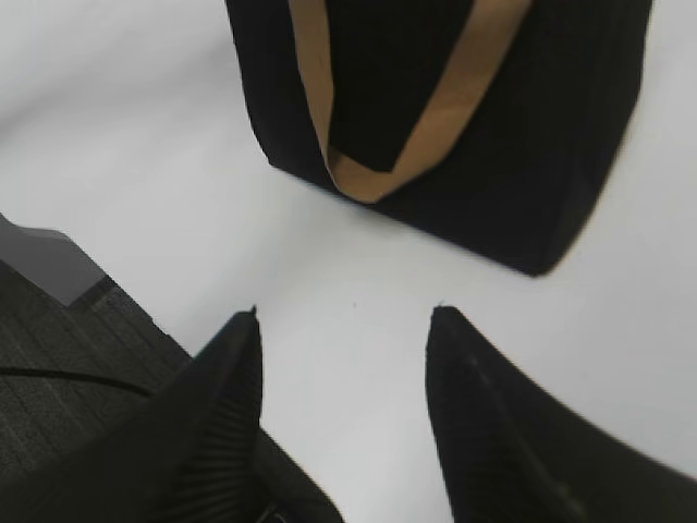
If the tan handle at pixel [494, 21] swapped spots with whatever lies at the centre of the frame, would the tan handle at pixel [494, 21] head right or left?
(1) left
(2) right
(1) left
In the unaltered camera image, is the tan handle at pixel [494, 21] to the left or right of the gripper?
(1) right
(2) left
(1) right
